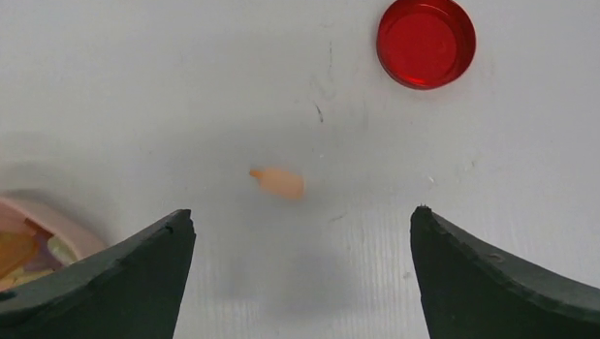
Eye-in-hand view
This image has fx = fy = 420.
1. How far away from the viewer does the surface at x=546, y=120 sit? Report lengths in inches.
10.9
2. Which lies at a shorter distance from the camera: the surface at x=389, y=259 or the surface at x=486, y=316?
surface at x=486, y=316
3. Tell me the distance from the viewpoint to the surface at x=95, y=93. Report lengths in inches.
10.8
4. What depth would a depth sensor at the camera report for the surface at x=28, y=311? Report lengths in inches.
2.4
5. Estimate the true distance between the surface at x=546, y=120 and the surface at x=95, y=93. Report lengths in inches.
11.8
